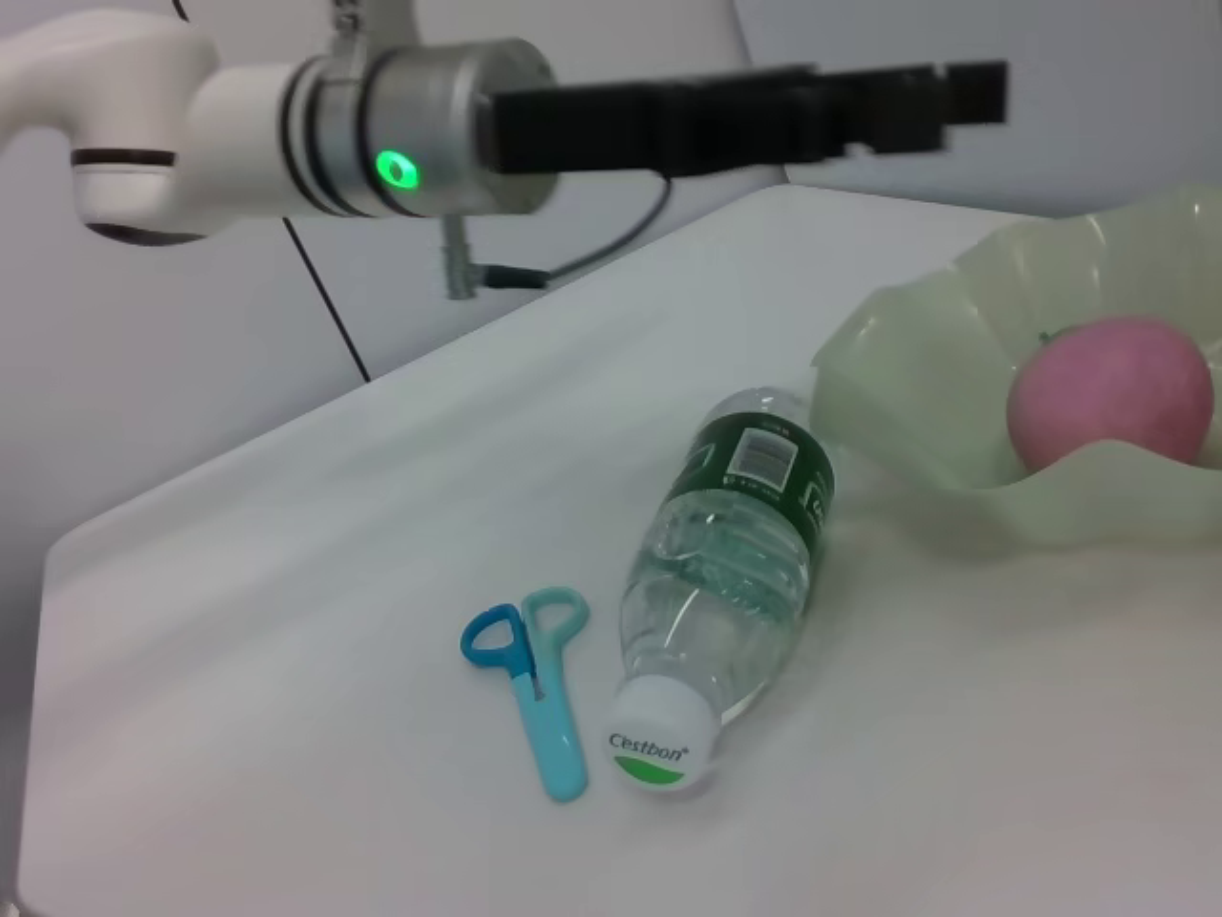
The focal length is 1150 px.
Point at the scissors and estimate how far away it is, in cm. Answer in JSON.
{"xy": [531, 660], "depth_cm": 44.0}
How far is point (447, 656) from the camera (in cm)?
47.6
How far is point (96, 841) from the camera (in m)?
0.450
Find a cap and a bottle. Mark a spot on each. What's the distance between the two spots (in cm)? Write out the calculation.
Cap: at (663, 726), depth: about 33.0 cm
Bottle: at (718, 581), depth: about 37.2 cm
Difference across the image: about 4.2 cm
Depth difference = 37.2 - 33.0 = 4.2 cm
Distance = sqrt(difference across the image^2 + depth difference^2) = sqrt(4.2^2 + 4.2^2) = 5.9 cm
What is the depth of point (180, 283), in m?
0.768
